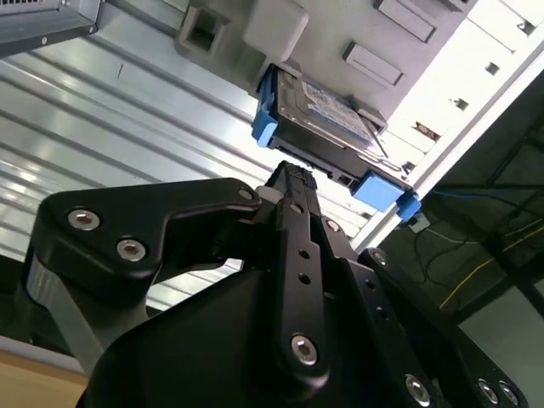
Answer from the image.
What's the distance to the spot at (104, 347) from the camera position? The depth of the spot at (104, 347) is 6.1 centimetres.
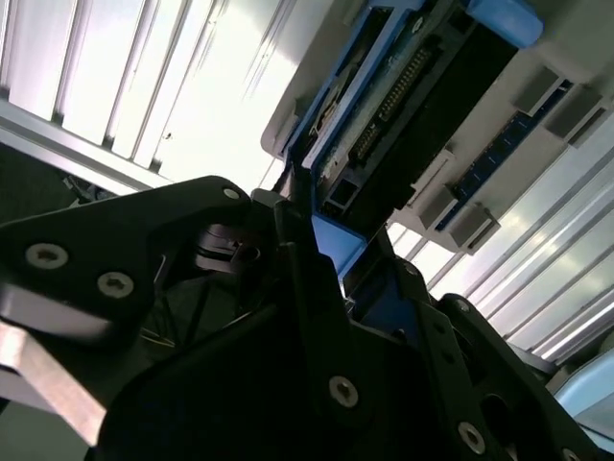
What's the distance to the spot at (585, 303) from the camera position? The depth of the spot at (585, 303) is 39.1 centimetres.
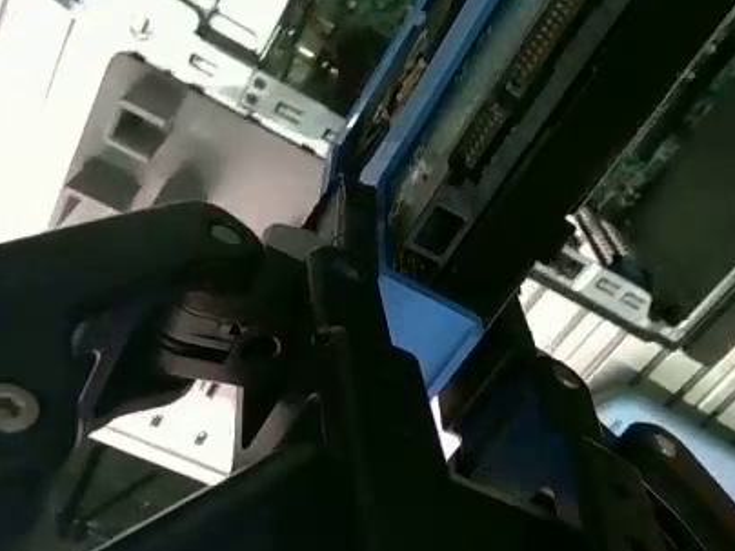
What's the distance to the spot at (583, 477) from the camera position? The depth of the spot at (583, 477) is 9.2 centimetres.
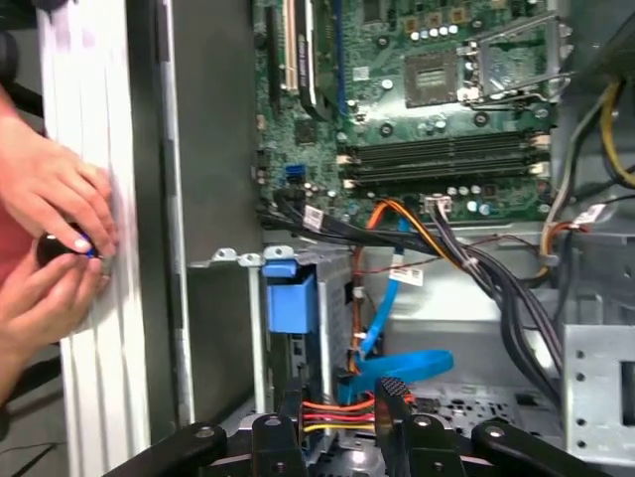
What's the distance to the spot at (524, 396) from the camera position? The depth of the spot at (524, 396) is 32.1 centimetres.
